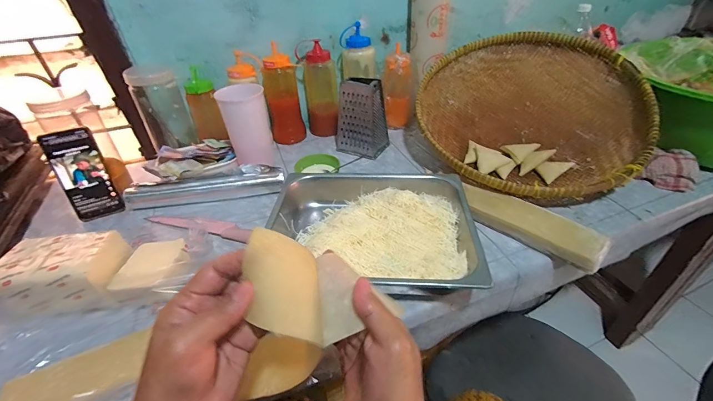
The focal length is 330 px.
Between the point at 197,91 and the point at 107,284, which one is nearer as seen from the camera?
the point at 107,284

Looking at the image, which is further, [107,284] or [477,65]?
[477,65]

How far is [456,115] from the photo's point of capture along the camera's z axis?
79.6 centimetres

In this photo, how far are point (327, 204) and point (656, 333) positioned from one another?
5.424 ft

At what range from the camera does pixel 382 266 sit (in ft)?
1.601

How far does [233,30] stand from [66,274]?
572 millimetres

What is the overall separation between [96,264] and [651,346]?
61.52 inches

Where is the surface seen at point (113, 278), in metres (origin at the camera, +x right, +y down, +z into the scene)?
(-0.347, 0.111, 0.468)

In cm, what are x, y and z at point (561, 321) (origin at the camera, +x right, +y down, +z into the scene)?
(83.6, 49.5, 134.1)

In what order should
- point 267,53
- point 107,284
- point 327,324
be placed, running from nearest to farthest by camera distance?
point 327,324 < point 107,284 < point 267,53

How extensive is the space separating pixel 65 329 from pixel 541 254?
0.693m

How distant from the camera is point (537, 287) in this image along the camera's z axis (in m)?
0.541

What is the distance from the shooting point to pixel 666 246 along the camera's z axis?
3.136 ft

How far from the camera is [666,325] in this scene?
1409mm

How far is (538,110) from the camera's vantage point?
78.7cm

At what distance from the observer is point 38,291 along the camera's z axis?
0.447 meters

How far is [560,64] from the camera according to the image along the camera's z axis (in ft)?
2.524

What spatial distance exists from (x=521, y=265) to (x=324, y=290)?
1.211ft

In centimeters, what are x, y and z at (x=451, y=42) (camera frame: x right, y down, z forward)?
(26.9, -44.6, 92.9)

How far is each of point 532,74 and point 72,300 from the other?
997 mm

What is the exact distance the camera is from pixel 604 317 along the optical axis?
45.83 inches

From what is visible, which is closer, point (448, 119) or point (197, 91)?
point (197, 91)

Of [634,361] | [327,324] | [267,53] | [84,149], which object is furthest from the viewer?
[634,361]
